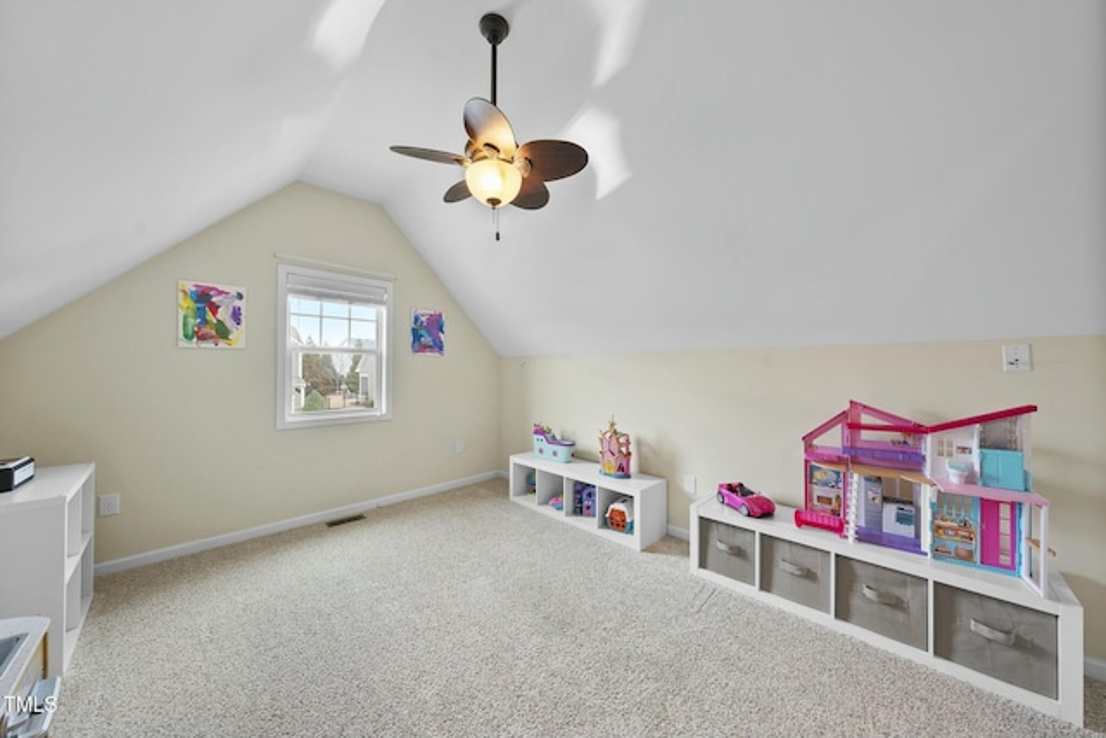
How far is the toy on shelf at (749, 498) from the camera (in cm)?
228.1
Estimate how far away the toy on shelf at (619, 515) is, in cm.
289.6
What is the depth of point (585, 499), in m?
3.25
